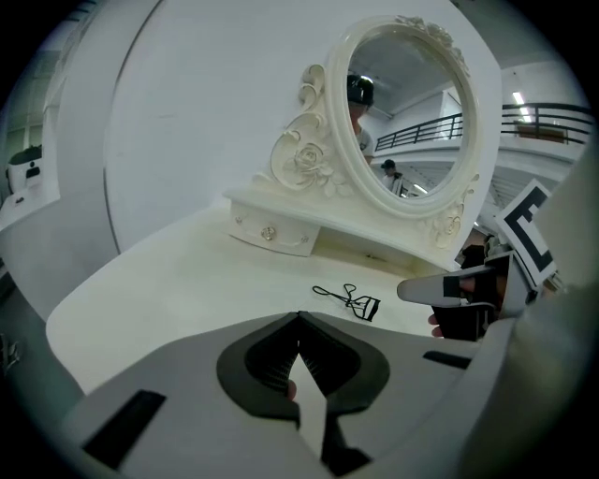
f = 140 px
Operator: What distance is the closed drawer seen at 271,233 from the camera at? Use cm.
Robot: The camera is 24.6 cm from the closed drawer seen at 271,233.
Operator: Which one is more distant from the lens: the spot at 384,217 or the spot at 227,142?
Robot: The spot at 384,217 sits farther back.
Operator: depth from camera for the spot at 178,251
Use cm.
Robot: Close to 18.3 cm.
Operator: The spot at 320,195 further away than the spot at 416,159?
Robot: No.
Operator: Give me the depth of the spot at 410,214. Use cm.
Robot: The camera is 33.2 cm from the spot at 410,214.
